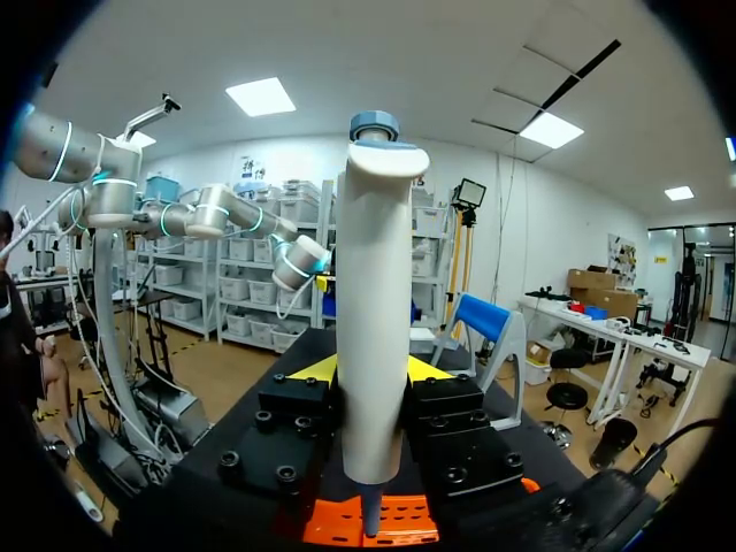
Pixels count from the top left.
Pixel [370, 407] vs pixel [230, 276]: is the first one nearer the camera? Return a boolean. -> true
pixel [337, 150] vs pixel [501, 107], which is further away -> pixel [337, 150]
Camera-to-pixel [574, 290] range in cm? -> 258
